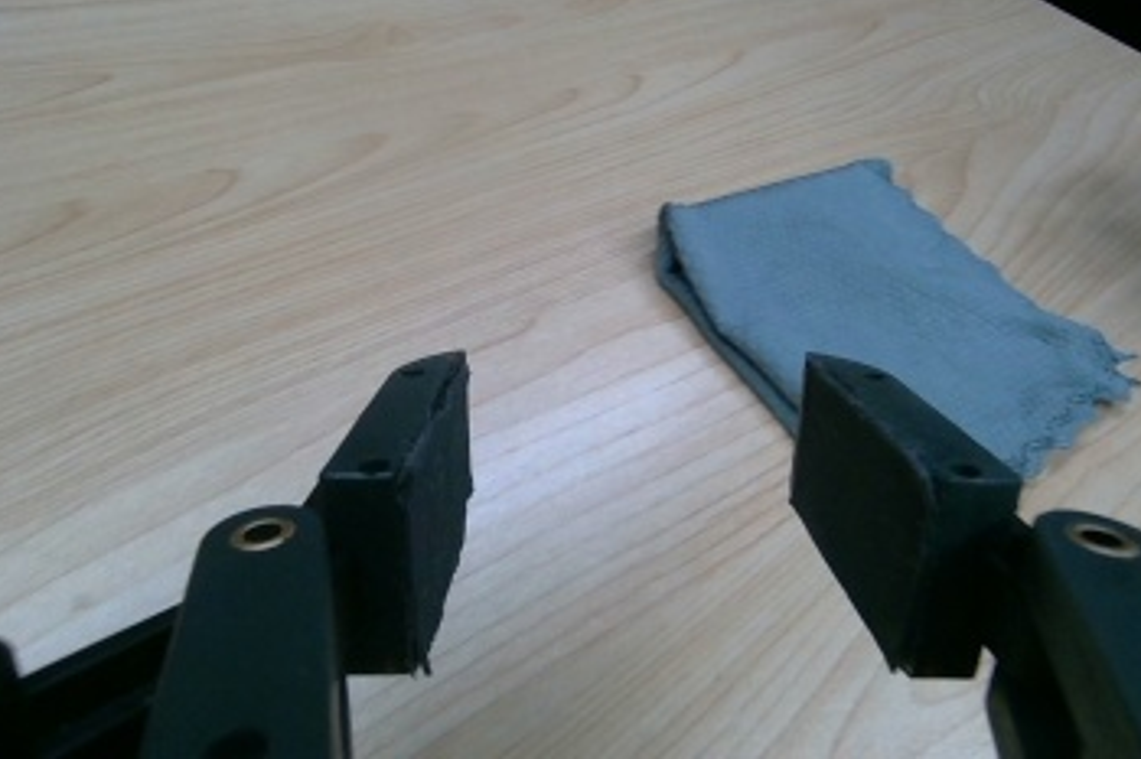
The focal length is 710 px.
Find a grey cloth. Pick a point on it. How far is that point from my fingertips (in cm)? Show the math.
Where the fingertips would meet: at (624, 415), depth: about 11.4 cm
Grey cloth: at (806, 262), depth: about 23.1 cm
Ahead = object depth - fingertip depth = 23.1 - 11.4 = 11.7 cm
Right of the fingertips: about 7.0 cm
Down from the fingertips: about -4.2 cm
Total distance = sqrt(ahead^2 + right^2 + down^2) = sqrt(11.7^2 + 7.0^2 + (-4.2)^2) = 14.3 cm
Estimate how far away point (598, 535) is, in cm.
16.3
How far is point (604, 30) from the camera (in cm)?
31.8
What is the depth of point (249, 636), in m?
0.06
